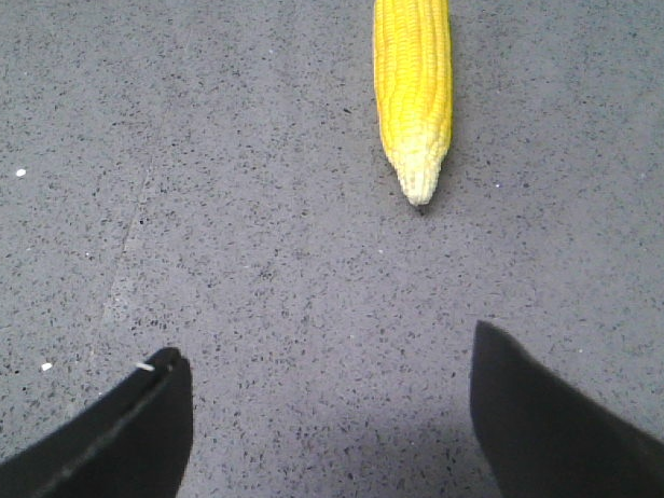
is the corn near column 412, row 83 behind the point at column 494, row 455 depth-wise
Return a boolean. True
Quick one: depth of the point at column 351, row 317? The camera is 11.3 inches from the point at column 351, row 317.
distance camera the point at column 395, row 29 13.3 inches or so.
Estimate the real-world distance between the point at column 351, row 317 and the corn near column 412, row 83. Around 5.6 inches, point to point.
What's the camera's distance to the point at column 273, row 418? Roughly 10.2 inches.
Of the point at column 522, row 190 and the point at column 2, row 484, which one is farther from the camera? That would be the point at column 522, row 190.
